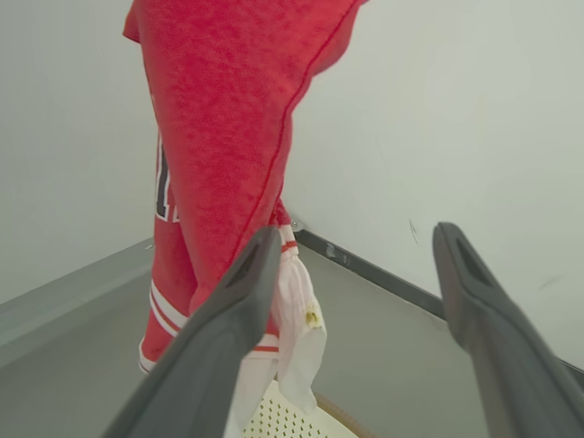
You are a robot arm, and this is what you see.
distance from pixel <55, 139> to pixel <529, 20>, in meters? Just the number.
0.806
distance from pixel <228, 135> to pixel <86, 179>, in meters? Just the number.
0.765
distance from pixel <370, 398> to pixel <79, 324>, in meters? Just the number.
0.628
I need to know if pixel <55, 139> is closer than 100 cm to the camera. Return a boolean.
true
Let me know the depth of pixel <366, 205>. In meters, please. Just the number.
0.891
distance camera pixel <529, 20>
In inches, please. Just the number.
22.1
